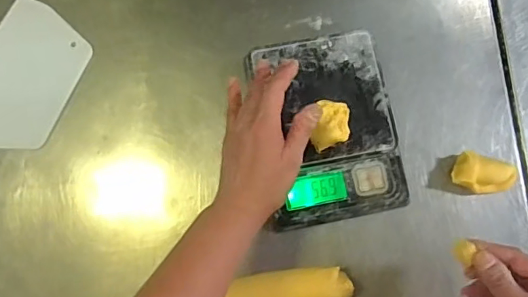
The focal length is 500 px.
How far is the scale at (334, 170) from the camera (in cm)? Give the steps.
Endpoints: (306, 39), (341, 220)
Real size ≈ 20.9 cm
Size in the image = √((341 - 306)² + (220 - 39)²) = 184 px
Distance from the camera = focal length × real size / size in the image = 500 × 20.9 / 184 = 56.8 cm
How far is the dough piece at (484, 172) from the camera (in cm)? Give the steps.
Endpoints: (453, 165), (514, 184)
Real size ≈ 7.2 cm
Size in the image = √((514 - 453)² + (184 - 165)²) = 64 px
Distance from the camera = focal length × real size / size in the image = 500 × 7.2 / 64 = 56.2 cm
